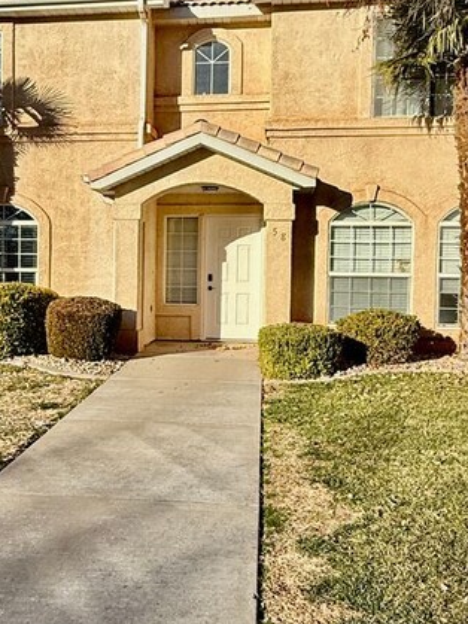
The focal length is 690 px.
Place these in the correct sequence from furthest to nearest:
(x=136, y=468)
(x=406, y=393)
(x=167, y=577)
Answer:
(x=406, y=393)
(x=136, y=468)
(x=167, y=577)

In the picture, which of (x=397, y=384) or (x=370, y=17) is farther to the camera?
(x=370, y=17)

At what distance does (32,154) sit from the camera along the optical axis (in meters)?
14.8

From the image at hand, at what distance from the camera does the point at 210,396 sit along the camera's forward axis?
10256 millimetres

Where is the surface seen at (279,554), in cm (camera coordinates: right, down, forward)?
(32, 177, 513)

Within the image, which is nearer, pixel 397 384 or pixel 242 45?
pixel 397 384

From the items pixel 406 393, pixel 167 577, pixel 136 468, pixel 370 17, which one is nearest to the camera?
pixel 167 577

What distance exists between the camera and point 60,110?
48.1 ft

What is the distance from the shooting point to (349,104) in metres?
14.2

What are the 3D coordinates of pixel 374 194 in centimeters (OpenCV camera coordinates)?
(276, -235, 1411)

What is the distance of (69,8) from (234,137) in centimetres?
484

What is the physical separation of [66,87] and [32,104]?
33.1 inches

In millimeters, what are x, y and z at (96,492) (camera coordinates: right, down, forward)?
(-1271, 1648, 6273)

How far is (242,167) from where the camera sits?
43.0ft

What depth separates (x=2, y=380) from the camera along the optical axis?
36.0ft

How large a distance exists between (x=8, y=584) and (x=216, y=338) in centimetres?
1119

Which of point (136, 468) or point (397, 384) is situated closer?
point (136, 468)

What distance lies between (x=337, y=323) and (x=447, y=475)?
6524 mm

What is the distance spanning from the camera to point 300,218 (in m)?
14.1

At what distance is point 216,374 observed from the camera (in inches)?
469

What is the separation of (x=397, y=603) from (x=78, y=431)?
15.8 feet

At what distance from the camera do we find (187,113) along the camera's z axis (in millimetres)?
15030

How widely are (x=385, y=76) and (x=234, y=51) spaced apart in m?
3.27
